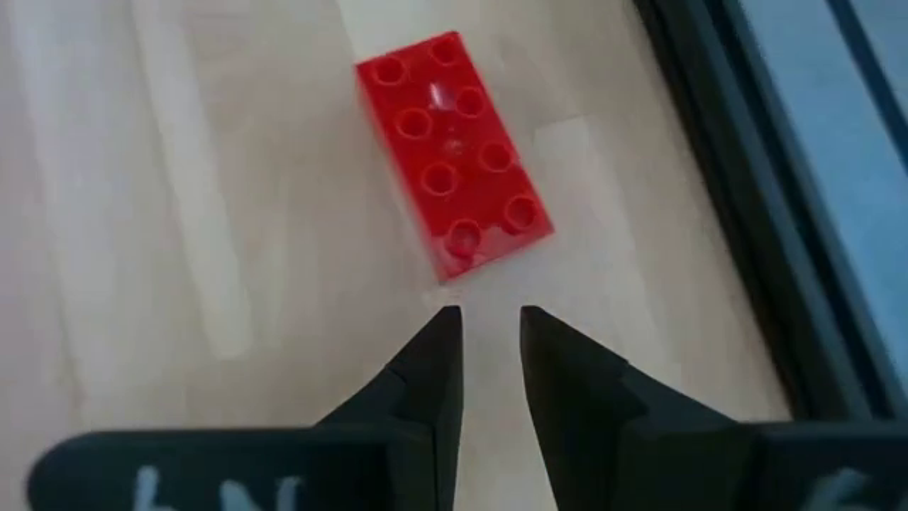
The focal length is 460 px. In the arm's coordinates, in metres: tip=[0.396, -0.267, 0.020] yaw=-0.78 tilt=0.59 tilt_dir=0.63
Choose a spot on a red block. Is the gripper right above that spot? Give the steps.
Red block: pixel (451, 148)
Where the gripper would land: (475, 340)
Gap right in the image ≈ -0.009 m
Gap up in the image ≈ 0.050 m
Image right, in the arm's axes = (cos(yaw), sin(yaw)) = (cos(-0.78), sin(-0.78)) = (0.711, -0.703)
Image up, in the arm's axes = (-sin(yaw), cos(yaw)) = (0.703, 0.711)
Move = gap right × image right + gap up × image up = -0.009 × (0.711, -0.703) + 0.050 × (0.703, 0.711) = (0.029, 0.042) m
New position = tip + move = (0.396, -0.267) + (0.029, 0.042) = (0.425, -0.225) m
Length of the move = √(0.029² + 0.042²) = 0.051 m
Lined up (within 0.02 m)? 0.051 ≥ 0.02, so no
